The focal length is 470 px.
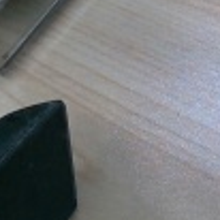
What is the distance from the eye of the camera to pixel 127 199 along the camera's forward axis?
102 mm

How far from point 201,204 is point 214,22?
0.048 metres

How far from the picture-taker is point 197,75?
0.111 m

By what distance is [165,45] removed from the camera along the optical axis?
0.385 ft

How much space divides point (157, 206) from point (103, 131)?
2.2 cm

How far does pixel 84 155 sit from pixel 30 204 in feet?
0.105

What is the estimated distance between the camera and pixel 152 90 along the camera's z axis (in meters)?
0.112

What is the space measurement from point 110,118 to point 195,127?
0.79 inches

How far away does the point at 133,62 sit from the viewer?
4.62 inches

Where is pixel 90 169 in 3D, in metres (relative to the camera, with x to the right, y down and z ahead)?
(-0.004, 0.013, 0.107)

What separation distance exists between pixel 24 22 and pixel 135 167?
0.047 m

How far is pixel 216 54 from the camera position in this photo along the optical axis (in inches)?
4.44

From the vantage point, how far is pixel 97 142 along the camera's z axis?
11.0cm

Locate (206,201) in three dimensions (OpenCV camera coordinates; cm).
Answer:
(2.0, 2.0, 9.7)

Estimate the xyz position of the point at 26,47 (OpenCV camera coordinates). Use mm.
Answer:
(-20, -16, 126)

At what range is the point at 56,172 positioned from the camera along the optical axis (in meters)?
0.086

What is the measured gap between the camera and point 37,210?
8.0 cm
